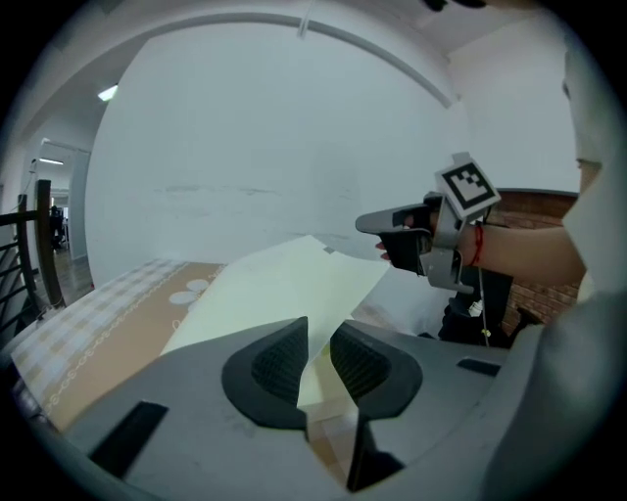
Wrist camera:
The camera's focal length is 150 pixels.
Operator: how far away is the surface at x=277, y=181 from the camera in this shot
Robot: 51.9 cm
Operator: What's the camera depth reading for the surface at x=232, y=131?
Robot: 42.7 cm
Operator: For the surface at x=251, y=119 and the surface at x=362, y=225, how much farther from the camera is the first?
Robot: 21.6 cm
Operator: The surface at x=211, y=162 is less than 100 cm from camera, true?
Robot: yes
